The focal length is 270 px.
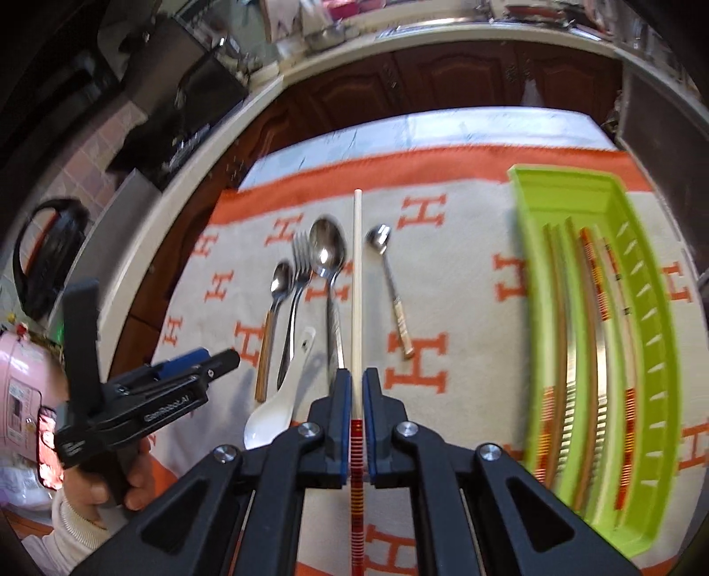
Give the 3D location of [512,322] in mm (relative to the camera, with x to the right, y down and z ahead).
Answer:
(111, 12, 168)

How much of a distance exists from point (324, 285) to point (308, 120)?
0.785 m

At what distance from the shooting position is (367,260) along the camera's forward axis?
242 mm

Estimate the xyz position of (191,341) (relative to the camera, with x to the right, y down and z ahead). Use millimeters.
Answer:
(-204, 45, 292)

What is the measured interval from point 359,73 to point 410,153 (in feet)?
1.803

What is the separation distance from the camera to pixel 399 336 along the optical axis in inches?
7.81

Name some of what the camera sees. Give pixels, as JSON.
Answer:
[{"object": "chopstick", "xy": [357, 284]}]

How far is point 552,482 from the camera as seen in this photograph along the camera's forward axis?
0.107 m

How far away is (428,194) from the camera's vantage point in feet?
0.821

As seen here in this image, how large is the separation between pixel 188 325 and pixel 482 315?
1.106ft

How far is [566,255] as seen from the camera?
167mm

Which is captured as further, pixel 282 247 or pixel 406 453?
pixel 282 247

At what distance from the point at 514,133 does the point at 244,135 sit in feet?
1.878

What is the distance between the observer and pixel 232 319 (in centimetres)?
27.8

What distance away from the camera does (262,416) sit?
0.201 meters

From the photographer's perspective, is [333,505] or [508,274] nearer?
[333,505]

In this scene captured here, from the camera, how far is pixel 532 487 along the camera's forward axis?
0.155ft
